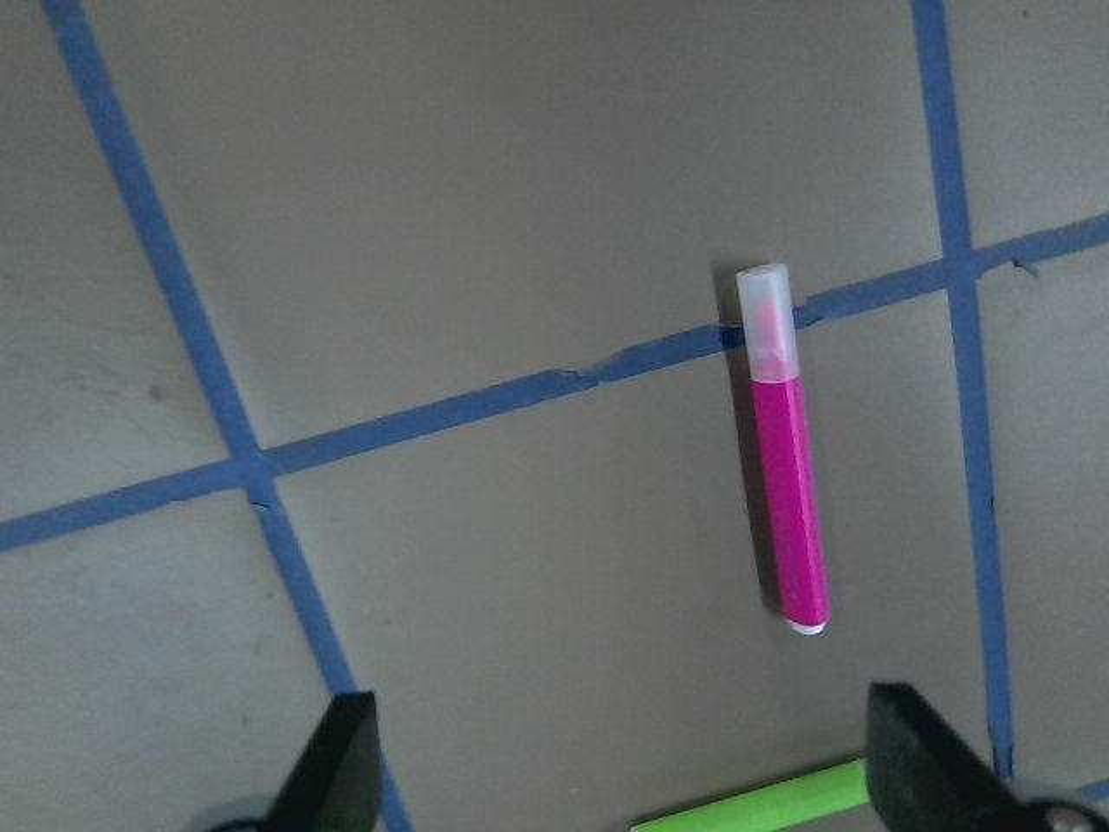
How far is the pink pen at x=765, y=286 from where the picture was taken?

About 248 millimetres

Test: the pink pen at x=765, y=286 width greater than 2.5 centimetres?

No

